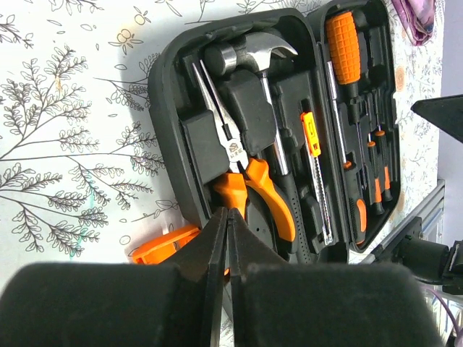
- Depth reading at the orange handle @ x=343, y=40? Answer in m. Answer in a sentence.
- From the lens, the orange handle @ x=343, y=40 is about 0.254 m away.
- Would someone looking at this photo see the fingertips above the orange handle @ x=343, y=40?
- No.
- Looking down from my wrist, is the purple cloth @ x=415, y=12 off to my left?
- no
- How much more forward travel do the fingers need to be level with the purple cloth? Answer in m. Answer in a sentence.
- Looking down the gripper's axis, the fingertips are behind the purple cloth by 0.359 m.
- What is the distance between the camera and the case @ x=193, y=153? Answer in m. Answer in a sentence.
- Relative to the camera, the case sits at a depth of 0.158 m.
